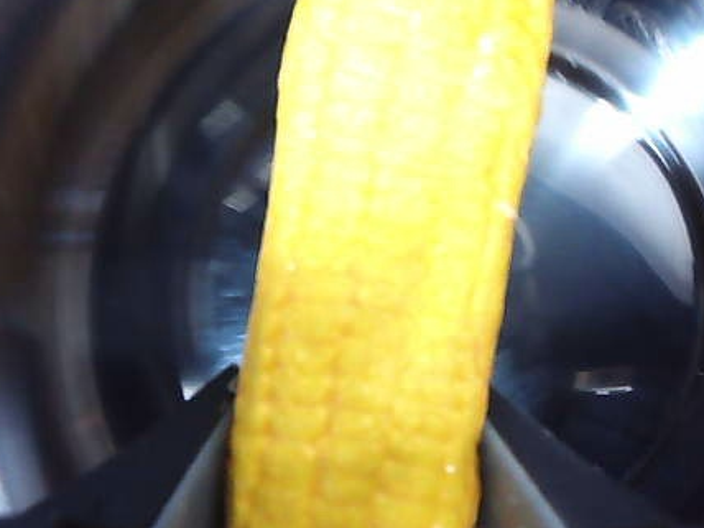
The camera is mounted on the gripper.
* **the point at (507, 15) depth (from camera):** 9.9 cm
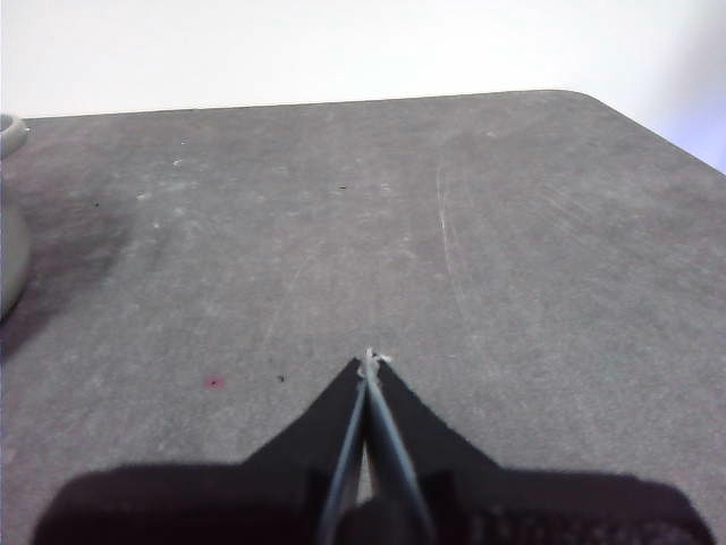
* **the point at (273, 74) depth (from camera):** 68.1 cm
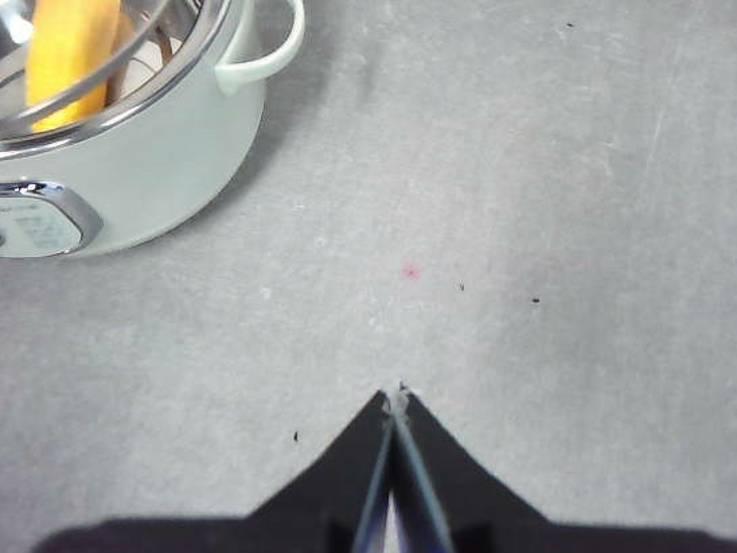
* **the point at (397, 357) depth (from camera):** 39.7 cm
